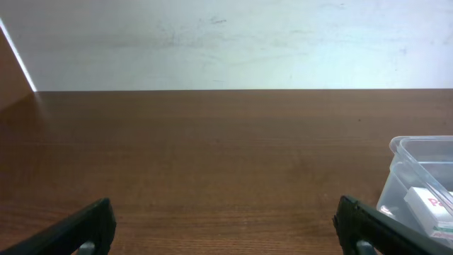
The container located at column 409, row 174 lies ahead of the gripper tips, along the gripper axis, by 4 inches.
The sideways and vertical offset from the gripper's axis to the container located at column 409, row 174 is 7 inches to the right and 3 inches down.
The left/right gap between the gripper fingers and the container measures 7 inches to the right.
